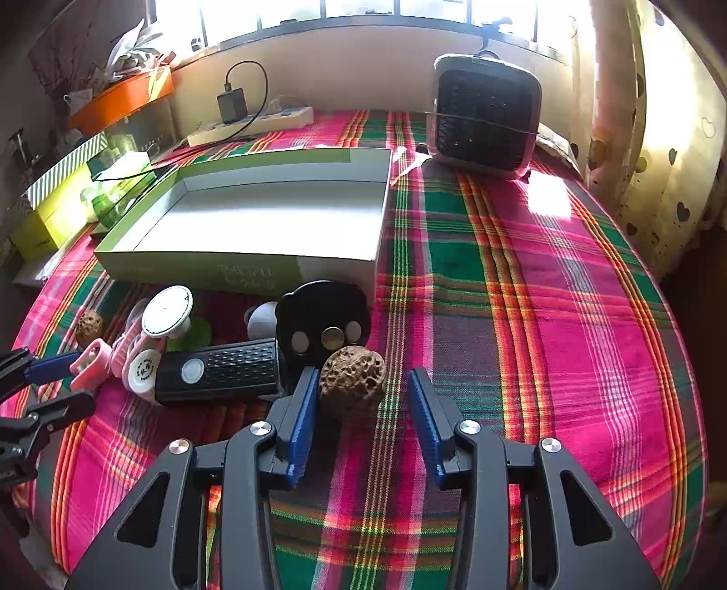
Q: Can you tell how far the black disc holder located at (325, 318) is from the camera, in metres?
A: 0.126 m
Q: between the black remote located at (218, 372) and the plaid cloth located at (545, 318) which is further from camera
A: the plaid cloth
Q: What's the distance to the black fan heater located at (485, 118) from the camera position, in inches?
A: 8.1 in
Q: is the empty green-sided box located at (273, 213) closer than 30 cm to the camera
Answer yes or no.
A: yes
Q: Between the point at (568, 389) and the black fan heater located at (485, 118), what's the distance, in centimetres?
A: 24.3 cm
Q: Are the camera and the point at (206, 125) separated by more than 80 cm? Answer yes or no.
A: no
